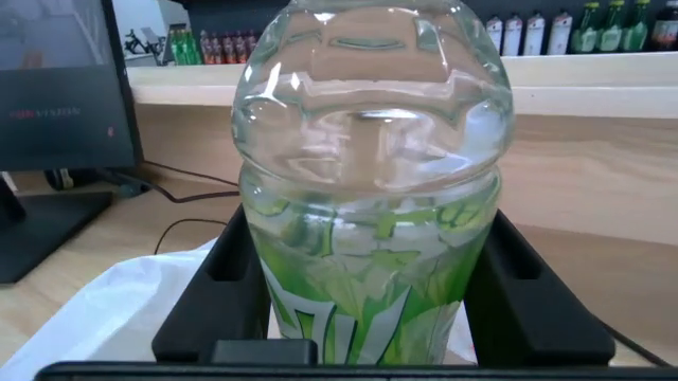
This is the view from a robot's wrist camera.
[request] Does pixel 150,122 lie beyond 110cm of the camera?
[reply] No.
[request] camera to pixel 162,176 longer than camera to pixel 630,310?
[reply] Yes.
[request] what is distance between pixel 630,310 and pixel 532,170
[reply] Roughly 14.8cm.
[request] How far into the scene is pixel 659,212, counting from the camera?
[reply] Roughly 32.8cm.
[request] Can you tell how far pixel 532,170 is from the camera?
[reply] Roughly 35.5cm.
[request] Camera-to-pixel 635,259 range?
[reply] Roughly 32.7cm.
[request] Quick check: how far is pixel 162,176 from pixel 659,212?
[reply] Roughly 64.7cm.
